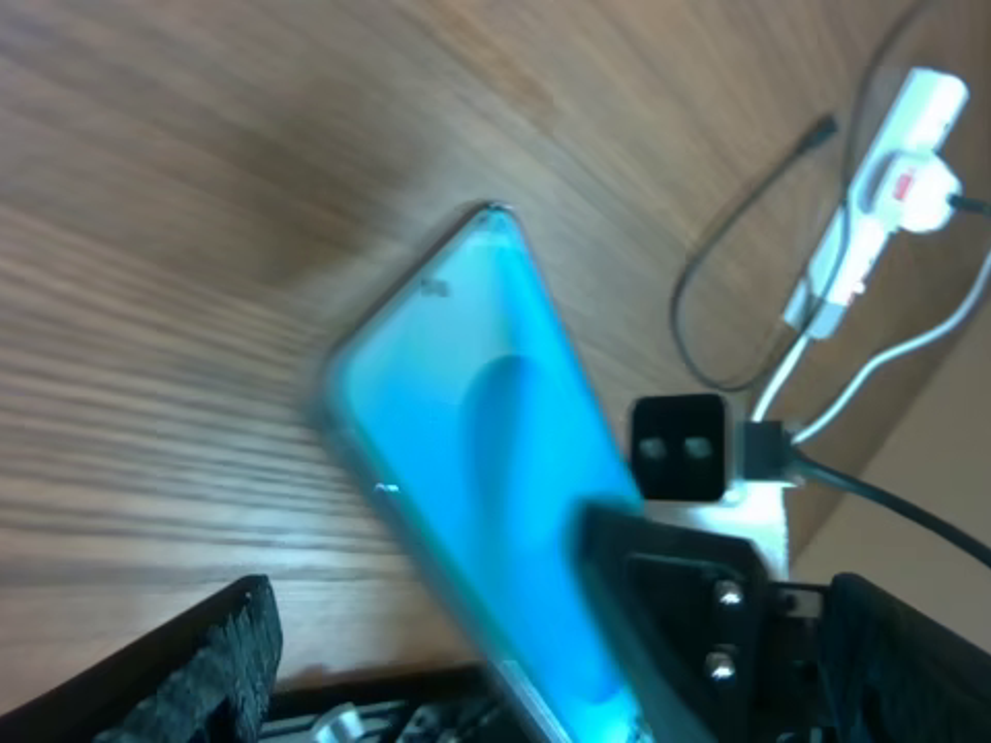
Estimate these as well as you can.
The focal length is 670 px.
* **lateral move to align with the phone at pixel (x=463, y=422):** left 0.7 inches
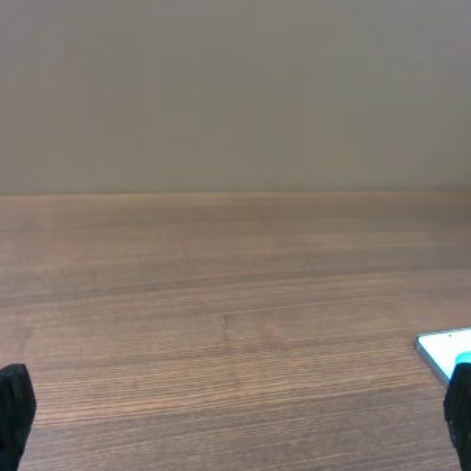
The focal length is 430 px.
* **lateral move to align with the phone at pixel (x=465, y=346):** right 7.5 inches
